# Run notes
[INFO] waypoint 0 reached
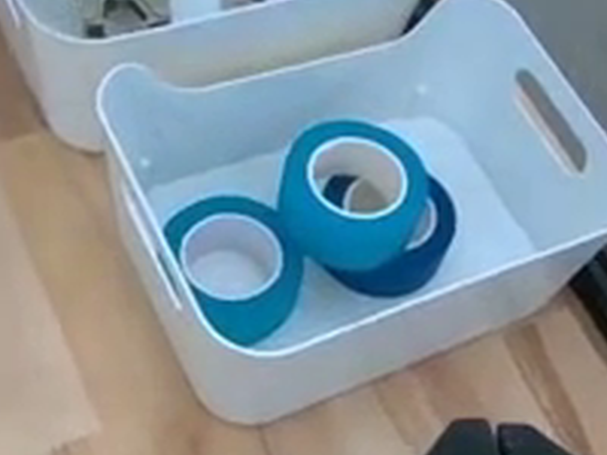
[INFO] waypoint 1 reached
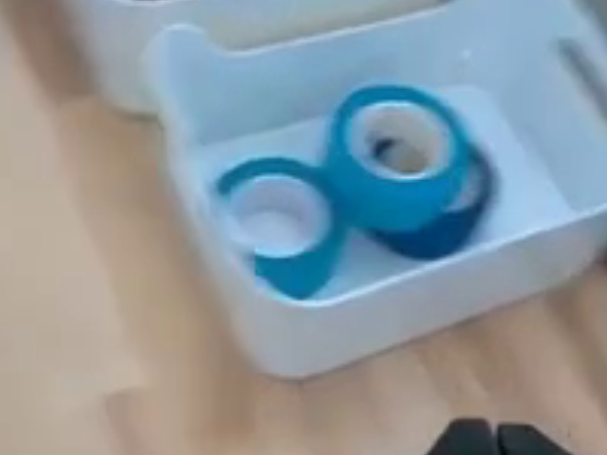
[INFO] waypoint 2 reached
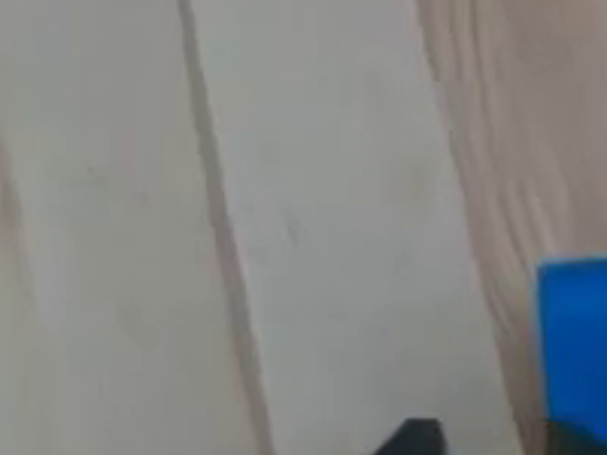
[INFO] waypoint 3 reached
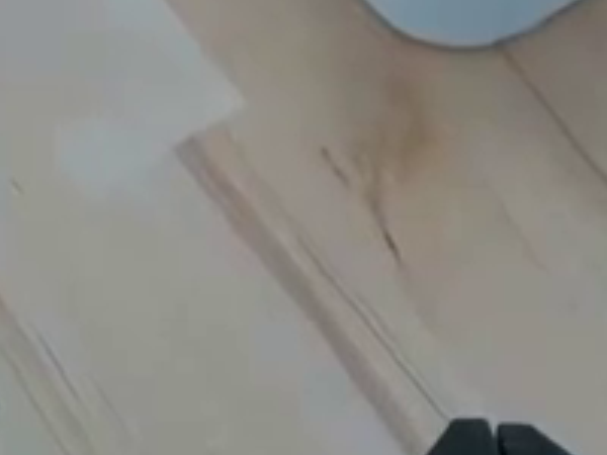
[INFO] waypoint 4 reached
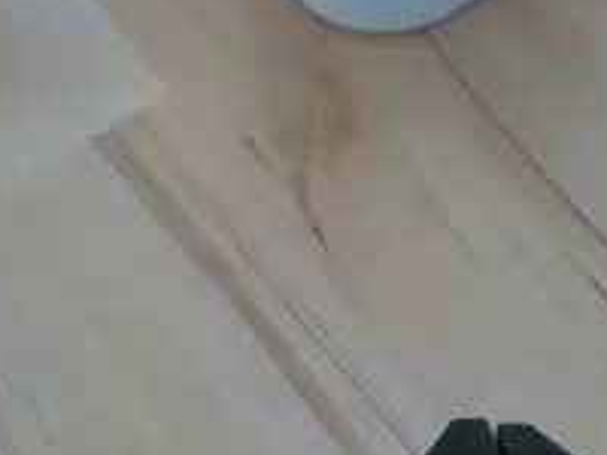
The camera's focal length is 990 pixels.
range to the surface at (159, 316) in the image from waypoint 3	21.1 centimetres
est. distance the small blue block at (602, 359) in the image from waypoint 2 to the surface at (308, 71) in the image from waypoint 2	8.1 centimetres
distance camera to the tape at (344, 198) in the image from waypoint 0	43.0 centimetres
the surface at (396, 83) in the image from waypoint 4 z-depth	23.0 centimetres
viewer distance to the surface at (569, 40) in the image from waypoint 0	182.5 centimetres
